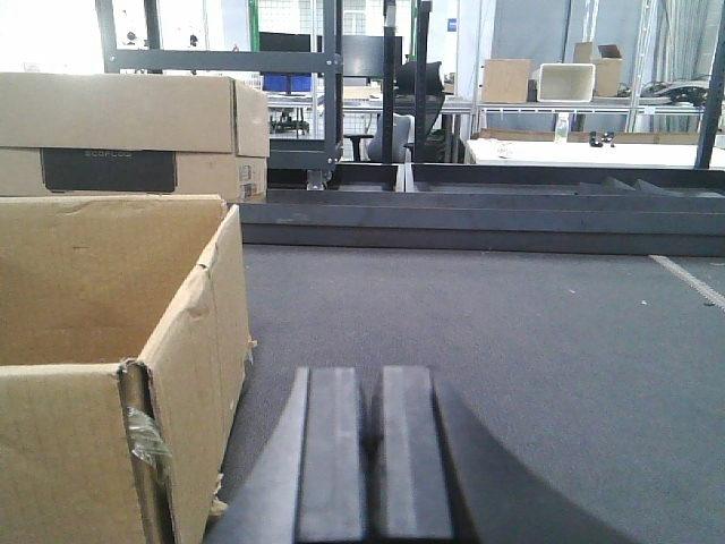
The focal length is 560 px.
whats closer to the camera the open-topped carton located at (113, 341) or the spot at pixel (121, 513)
spot at pixel (121, 513)
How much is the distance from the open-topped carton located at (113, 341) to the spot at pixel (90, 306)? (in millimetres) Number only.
44
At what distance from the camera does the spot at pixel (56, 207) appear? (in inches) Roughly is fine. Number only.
21
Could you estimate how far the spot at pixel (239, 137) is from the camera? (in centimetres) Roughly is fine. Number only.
102
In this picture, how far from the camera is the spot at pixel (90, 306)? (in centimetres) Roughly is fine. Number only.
57
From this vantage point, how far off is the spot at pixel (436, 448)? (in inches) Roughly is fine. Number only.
3
